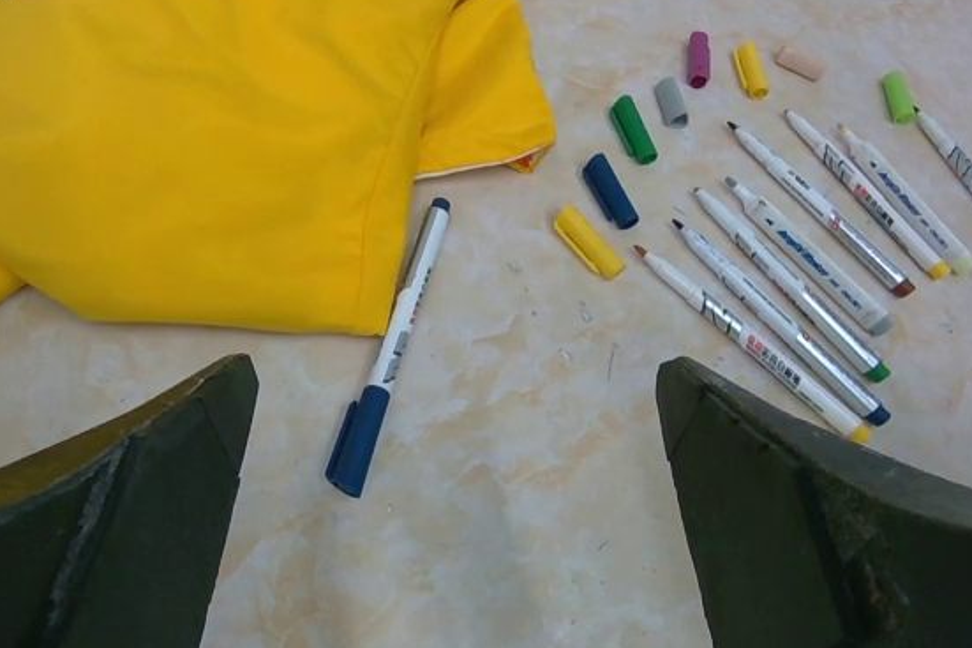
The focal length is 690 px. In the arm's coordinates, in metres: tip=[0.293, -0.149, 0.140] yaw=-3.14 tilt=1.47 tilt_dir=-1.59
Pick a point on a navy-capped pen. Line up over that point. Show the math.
Navy-capped pen: pixel (348, 467)
Going straight down, the gripper lands at: (386, 528)
Error right in the picture ≈ -0.017 m
Error up in the picture ≈ 0.018 m
Picture right, in the arm's axes = (cos(yaw), sin(yaw)) = (cos(-3.14), sin(-3.14)) = (-1.000, -0.002)
Picture up, in the arm's axes = (-sin(yaw), cos(yaw)) = (0.002, -1.000)
Move = error right × picture right + error up × picture up = -0.017 × (-1.000, -0.002) + 0.018 × (0.002, -1.000) = (0.017, -0.018) m
Goal = tip + move = (0.293, -0.149) + (0.017, -0.018) = (0.310, -0.167) m
Length of the move = √(0.017² + (-0.018)²) = 0.025 m
Lined up before moving (within 0.02 m)? 0.025 ≥ 0.02, so no
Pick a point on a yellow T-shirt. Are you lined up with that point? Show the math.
Yellow T-shirt: pixel (175, 82)
Going straight down, the gripper lands at: (386, 528)
Error right in the picture ≈ -0.100 m
Error up in the picture ≈ 0.144 m
Picture right, in the arm's axes = (cos(yaw), sin(yaw)) = (cos(-3.14), sin(-3.14)) = (-1.000, -0.002)
Picture up, in the arm's axes = (-sin(yaw), cos(yaw)) = (0.002, -1.000)
Move = error right × picture right + error up × picture up = -0.100 × (-1.000, -0.002) + 0.144 × (0.002, -1.000) = (0.100, -0.144) m
Goal = tip + move = (0.293, -0.149) + (0.100, -0.144) = (0.393, -0.293) m
Length of the move = √(0.100² + (-0.144)²) = 0.175 m
Lined up (within 0.02 m)? 0.175 ≥ 0.02, so no
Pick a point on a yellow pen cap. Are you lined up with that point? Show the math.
Yellow pen cap: pixel (748, 64)
Going straight down, the gripper lands at: (386, 528)
Error right in the picture ≈ 0.207 m
Error up in the picture ≈ 0.293 m
Picture right, in the arm's axes = (cos(yaw), sin(yaw)) = (cos(-3.14), sin(-3.14)) = (-1.000, -0.002)
Picture up, in the arm's axes = (-sin(yaw), cos(yaw)) = (0.002, -1.000)
Move = error right × picture right + error up × picture up = 0.207 × (-1.000, -0.002) + 0.293 × (0.002, -1.000) = (-0.206, -0.293) m
Goal = tip + move = (0.293, -0.149) + (-0.206, -0.293) = (0.087, -0.442) m
Length of the move = √((-0.206)² + (-0.293)²) = 0.358 m
Lined up (within 0.02 m)? 0.358 ≥ 0.02, so no
